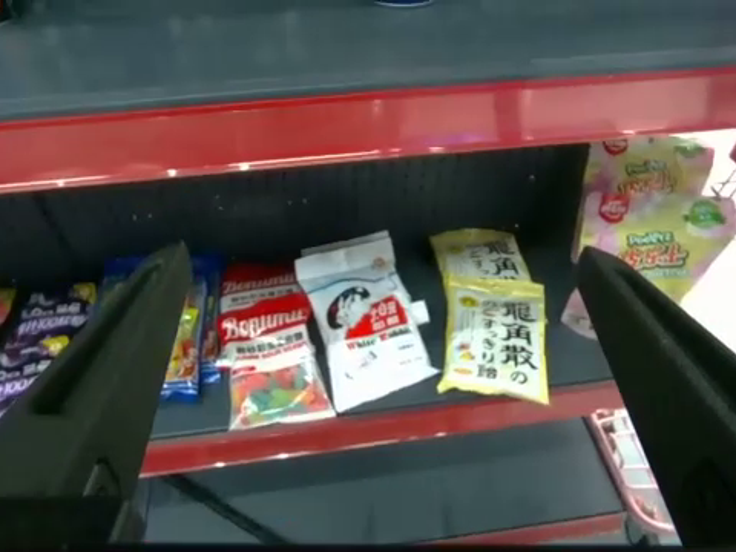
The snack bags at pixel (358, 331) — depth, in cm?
64.2 centimeters.
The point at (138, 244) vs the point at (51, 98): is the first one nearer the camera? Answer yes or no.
No.
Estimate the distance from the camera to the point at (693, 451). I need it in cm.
8.7 centimeters.
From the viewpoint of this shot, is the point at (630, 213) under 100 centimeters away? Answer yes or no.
Yes.
